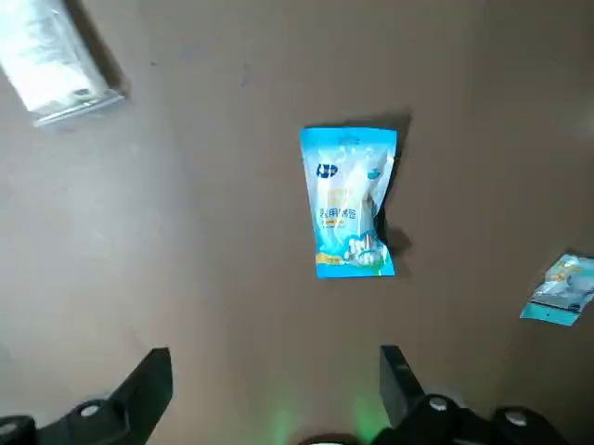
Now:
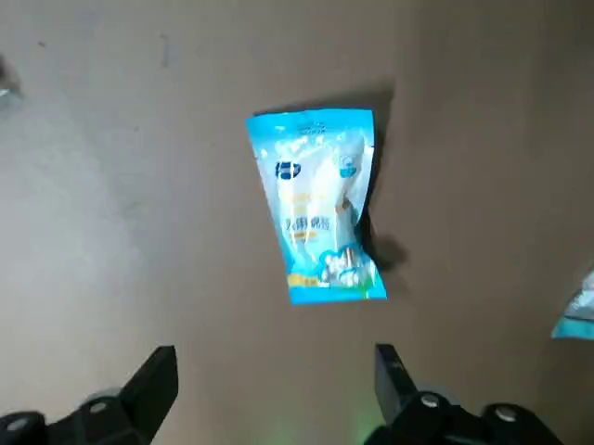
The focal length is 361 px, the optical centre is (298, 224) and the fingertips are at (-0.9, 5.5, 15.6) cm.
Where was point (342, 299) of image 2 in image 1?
[358, 275]
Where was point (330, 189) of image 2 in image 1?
[359, 187]
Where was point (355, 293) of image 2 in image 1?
[369, 270]
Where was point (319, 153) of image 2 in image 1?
[353, 159]
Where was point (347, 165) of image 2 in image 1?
[373, 170]
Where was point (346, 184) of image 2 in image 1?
[371, 185]
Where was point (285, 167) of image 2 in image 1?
[325, 168]
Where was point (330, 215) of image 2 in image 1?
[356, 207]
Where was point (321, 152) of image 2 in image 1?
[354, 159]
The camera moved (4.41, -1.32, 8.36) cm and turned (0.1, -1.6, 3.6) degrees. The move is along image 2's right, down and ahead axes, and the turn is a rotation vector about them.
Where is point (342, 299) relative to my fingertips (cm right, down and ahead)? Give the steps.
In image 1: (358, 275)
Lens distortion: small
Without the rotation = (358, 275) rotated by (-0.1, 1.6, -3.6) degrees = (372, 272)
Shift in x = 372 − 342 = 30 px
Pixels from centre = 372 − 298 = 74 px
Depth = (focal length × move right − pixels from centre × move ahead) ÷ shift = (361 × 4.41 − 74 × 8.36) ÷ 30 = (1592.01 − 618.64) ÷ 30 = 973.37 ÷ 30 = 32.4 cm
Right of the camera = (x − centre x) × depth ÷ focal length = (342 − 298) × 32.4 ÷ 361 = 3.9 cm
Down from the camera = (y − centre y) × depth ÷ focal length = (299 − 224) × 32.4 ÷ 361 = 6.7 cm
Offset = (right, down, depth) − fingertips = (3.9, 6.7, 32.4) − (-0.9, 5.5, 15.6) = (4.8, 1.2, 16.8) cm
Would the fingertips close on that exact spot? no
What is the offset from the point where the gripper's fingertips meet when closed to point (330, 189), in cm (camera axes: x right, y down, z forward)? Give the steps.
In image 1: (359, 187)
Lens distortion: small
Without the rotation = (359, 187) rotated by (-0.1, 1.6, -3.6) degrees = (367, 183)
Shift in x = 367 − 330 = 37 px
Pixels from centre = 367 − 298 = 69 px
Depth = (focal length × move right − pixels from centre × move ahead) ÷ shift = (361 × 4.41 − 69 × 8.36) ÷ 37 = (1592.01 − 576.84) ÷ 37 = 1015.17 ÷ 37 = 27.4 cm
Right of the camera = (x − centre x) × depth ÷ focal length = (330 − 298) × 27.4 ÷ 361 = 2.4 cm
Down from the camera = (y − centre y) × depth ÷ focal length = (189 − 224) × 27.4 ÷ 361 = -2.7 cm
Offset = (right, down, depth) − fingertips = (2.4, -2.7, 27.4) − (-0.9, 5.5, 15.6) = (3.3, -8.2, 11.8) cm
Would the fingertips close on that exact spot? no
